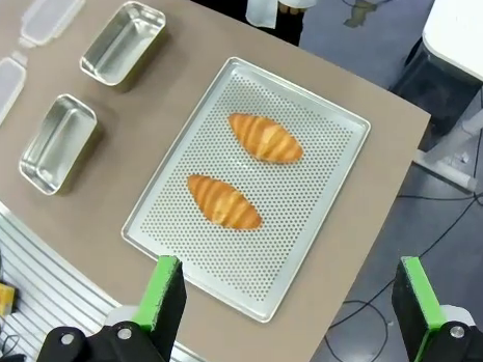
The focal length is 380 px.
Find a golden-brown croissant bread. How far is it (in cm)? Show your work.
Position in the image: (223, 205)
Edge pixels: (193, 175), (246, 228)
Span in pixels = sqrt((246 - 193)**2 + (228 - 175)**2) = 75 px
True span ~ 13.0 cm
Distance = focal length * true span / span in pixels = 380 * 13.0 / 75 = 65.9 cm
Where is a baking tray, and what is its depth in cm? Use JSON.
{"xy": [246, 269], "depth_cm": 62.5}
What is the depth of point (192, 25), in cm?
75.4
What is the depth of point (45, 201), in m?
0.65
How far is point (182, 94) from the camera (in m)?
0.71
